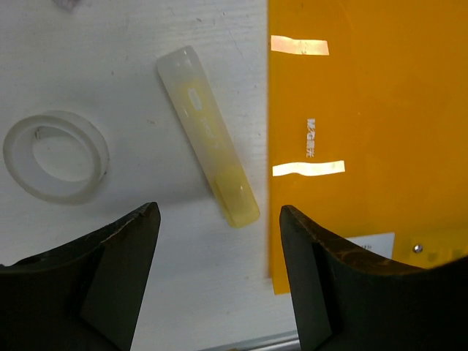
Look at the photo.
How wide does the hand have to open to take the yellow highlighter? Best guess: 2.3 centimeters.
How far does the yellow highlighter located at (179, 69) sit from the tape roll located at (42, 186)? It comes to 10.4 centimeters.
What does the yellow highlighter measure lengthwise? Roughly 11.6 centimeters.
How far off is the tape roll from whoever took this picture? It's 16.5 centimeters away.
